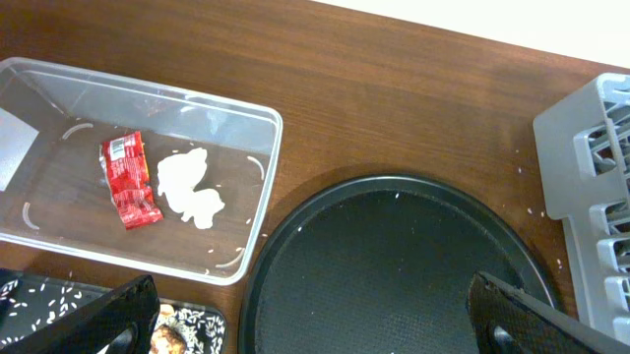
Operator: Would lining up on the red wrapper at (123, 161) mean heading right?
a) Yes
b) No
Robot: b) No
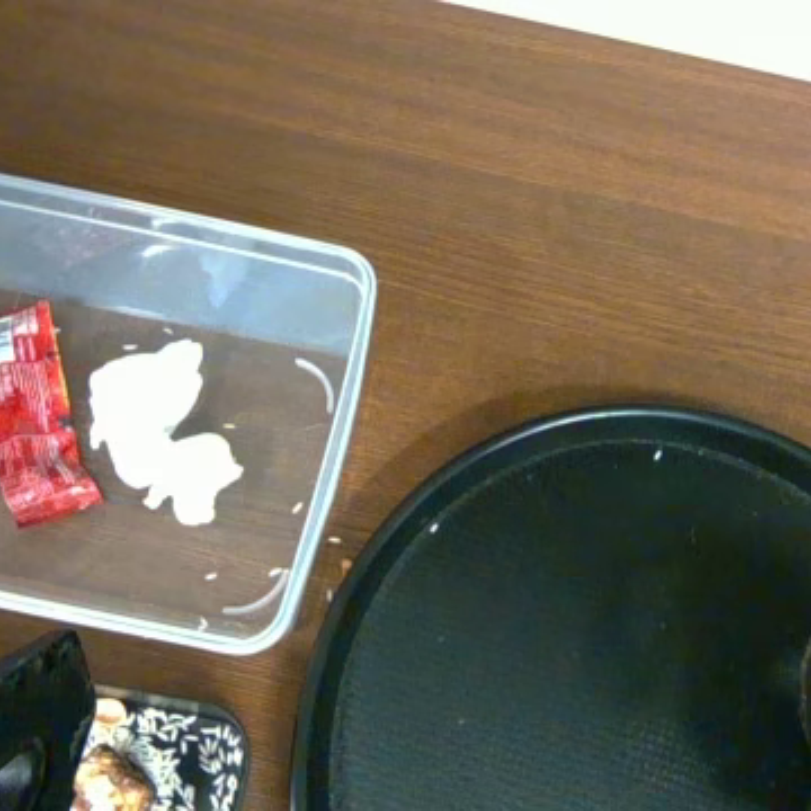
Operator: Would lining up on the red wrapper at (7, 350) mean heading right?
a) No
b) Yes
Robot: a) No
